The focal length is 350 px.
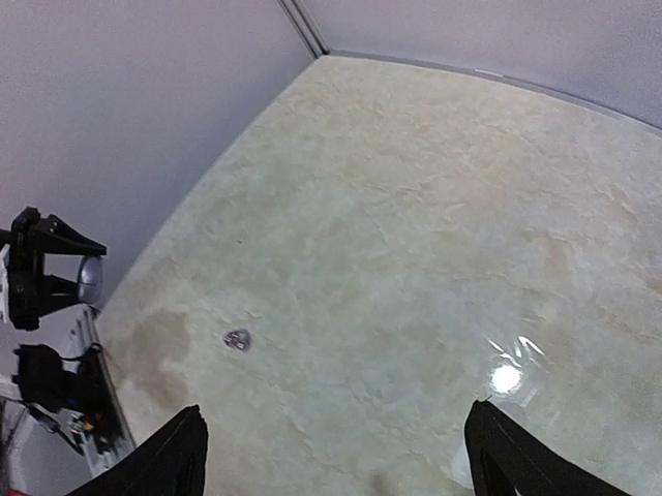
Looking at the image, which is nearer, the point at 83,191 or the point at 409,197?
the point at 409,197

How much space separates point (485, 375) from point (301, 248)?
250 mm

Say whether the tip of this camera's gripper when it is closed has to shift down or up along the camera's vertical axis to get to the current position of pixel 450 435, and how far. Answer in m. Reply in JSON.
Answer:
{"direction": "down", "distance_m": 0.103}

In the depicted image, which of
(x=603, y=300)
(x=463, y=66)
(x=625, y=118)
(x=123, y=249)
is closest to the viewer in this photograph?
(x=603, y=300)

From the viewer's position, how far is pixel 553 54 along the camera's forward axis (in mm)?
329

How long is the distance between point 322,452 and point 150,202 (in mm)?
545

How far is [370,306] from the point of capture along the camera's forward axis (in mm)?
343

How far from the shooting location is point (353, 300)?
35.6 cm

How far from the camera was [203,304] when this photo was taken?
44.8 centimetres

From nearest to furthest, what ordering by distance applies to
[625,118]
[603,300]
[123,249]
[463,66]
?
[603,300] → [625,118] → [463,66] → [123,249]

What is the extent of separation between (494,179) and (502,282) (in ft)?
0.39

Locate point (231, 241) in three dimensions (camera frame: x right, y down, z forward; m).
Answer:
(-0.143, -0.008, 0.483)

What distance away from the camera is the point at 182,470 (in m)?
0.08

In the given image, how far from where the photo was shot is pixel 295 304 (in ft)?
1.26

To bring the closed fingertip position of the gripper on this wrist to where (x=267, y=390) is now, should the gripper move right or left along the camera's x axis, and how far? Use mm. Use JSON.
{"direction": "left", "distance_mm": 70}

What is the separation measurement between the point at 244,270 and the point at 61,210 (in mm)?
384

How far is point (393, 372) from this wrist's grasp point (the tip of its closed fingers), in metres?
0.22

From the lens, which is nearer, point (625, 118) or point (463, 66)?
point (625, 118)

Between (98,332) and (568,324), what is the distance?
2.315ft

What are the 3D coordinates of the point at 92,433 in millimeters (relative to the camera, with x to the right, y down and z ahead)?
(-377, 294, 411)

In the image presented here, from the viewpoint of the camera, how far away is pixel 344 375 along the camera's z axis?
1.047 ft

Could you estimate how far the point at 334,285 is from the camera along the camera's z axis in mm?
373

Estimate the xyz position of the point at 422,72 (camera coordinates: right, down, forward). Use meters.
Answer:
(0.138, -0.267, 0.487)

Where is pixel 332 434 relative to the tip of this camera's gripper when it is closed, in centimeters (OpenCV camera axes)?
(-0.1, 12.1, 20.1)

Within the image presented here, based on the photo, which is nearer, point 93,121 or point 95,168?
point 93,121

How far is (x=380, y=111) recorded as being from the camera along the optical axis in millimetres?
481

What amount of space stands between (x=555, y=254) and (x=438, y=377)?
156mm
